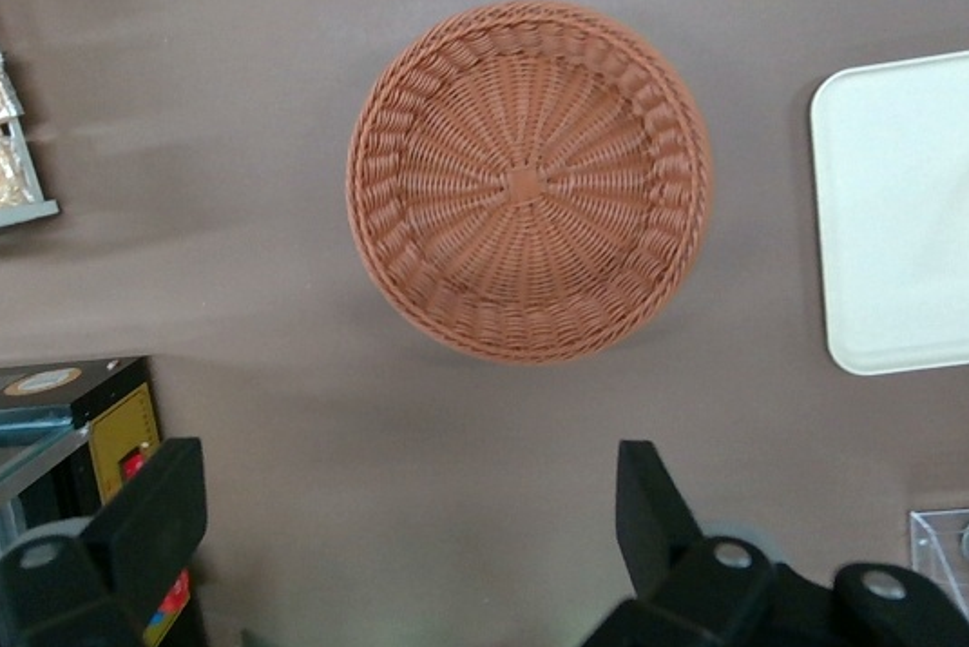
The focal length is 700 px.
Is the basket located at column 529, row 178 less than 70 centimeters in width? yep
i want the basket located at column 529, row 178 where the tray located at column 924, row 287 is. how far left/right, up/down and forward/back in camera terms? right 34.2 centimeters; down 9.4 centimeters; back 0.3 centimeters
